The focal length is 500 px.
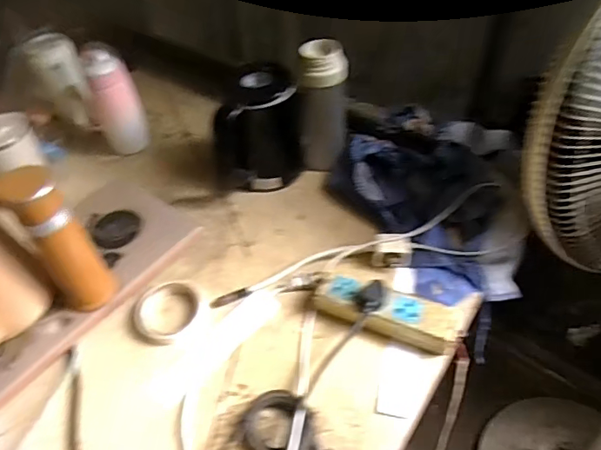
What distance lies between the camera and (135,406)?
588 mm

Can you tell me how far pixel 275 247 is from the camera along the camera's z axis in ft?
2.432

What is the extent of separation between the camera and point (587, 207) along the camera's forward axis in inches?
22.92

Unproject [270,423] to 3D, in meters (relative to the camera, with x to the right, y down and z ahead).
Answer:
(-0.034, 0.225, 0.565)

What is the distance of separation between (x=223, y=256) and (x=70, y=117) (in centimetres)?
45.1

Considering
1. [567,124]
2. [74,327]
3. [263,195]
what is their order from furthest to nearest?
[263,195]
[74,327]
[567,124]

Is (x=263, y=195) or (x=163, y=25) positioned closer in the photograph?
(x=263, y=195)

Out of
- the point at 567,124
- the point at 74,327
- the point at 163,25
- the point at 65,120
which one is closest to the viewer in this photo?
the point at 567,124

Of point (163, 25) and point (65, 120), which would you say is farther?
point (163, 25)

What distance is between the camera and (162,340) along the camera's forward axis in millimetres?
634

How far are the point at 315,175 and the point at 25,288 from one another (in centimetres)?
44.8

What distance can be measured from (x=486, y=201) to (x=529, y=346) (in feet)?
2.215

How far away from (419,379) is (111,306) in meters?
0.399

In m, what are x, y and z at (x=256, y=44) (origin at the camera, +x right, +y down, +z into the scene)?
(-0.118, -0.478, 1.318)

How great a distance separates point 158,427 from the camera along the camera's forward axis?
0.571m

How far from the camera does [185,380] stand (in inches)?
23.70

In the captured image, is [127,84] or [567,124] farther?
[127,84]

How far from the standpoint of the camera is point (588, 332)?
0.768 m

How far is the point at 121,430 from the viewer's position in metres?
0.572

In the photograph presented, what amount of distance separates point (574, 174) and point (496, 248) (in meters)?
0.165

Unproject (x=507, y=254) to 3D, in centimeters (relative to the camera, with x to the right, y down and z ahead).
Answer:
(28.3, 4.0, 69.1)

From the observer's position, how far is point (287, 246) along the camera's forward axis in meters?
0.743

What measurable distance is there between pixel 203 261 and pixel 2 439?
12.80 inches
